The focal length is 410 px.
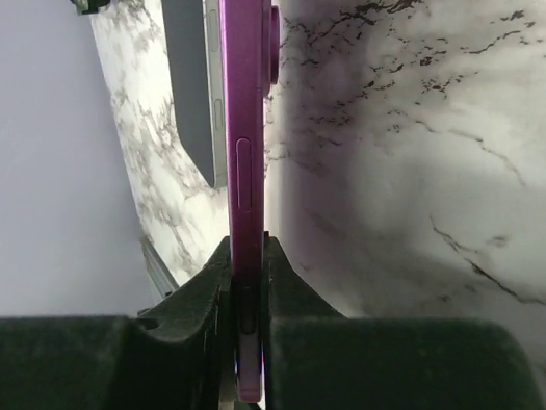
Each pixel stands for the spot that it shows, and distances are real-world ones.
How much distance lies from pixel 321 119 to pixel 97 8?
13.78 inches

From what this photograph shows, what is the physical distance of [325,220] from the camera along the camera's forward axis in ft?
0.49

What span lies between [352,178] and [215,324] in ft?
0.21

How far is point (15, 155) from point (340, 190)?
632mm

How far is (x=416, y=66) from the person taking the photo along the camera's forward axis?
0.09 meters

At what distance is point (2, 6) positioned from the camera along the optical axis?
1.821ft

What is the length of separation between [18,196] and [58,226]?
0.251 feet

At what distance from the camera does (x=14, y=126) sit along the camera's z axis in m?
0.60

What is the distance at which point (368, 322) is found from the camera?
35 millimetres

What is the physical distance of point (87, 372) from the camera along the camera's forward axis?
0.03 meters

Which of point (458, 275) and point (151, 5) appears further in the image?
point (151, 5)

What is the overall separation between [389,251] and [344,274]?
3.0cm

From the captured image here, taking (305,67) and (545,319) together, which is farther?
(305,67)

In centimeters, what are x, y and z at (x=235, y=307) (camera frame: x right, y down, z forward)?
(-1.0, 2.7, 11.0)

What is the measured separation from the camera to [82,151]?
2.133 feet

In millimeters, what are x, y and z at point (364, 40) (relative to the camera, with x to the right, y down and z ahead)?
(24, -43, 106)

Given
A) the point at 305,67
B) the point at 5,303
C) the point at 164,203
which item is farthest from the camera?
the point at 5,303

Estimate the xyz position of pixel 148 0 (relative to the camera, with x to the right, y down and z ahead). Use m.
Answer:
(-0.088, -0.144, 0.282)

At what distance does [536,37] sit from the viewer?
7.0cm

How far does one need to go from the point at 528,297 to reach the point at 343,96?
70 millimetres

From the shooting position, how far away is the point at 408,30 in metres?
0.09

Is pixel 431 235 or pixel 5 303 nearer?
pixel 431 235

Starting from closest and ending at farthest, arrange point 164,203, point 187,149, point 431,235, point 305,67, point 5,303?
1. point 431,235
2. point 305,67
3. point 187,149
4. point 164,203
5. point 5,303
